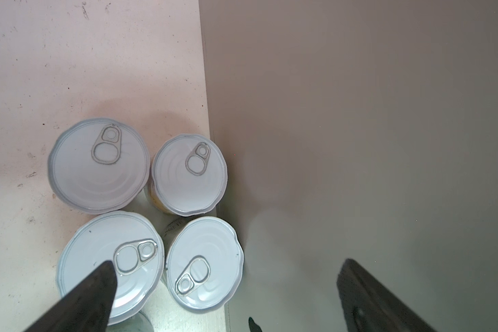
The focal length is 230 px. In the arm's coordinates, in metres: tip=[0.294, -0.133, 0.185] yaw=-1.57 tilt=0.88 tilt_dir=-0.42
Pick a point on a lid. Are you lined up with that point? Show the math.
Lid: pixel (92, 247)
Spot straight below the gripper: (163, 251)
Offset right in the picture ≈ -0.053 m
Offset up in the picture ≈ 0.005 m
Picture right, in the arm's axes = (cos(yaw), sin(yaw)) = (cos(-1.57), sin(-1.57)) = (0.001, -1.000)
Picture up, in the arm's axes = (-sin(yaw), cos(yaw)) = (1.000, 0.001)
Move = offset right × picture right + offset up × picture up = -0.053 × (0.001, -1.000) + 0.005 × (1.000, 0.001) = (0.005, 0.053) m
New position = tip + move = (0.294, -0.133) + (0.005, 0.053) = (0.299, -0.080) m
Distance to move = √(0.005² + 0.053²) = 0.053 m
Lined up (within 0.02 m)? 0.053 ≥ 0.02, so no
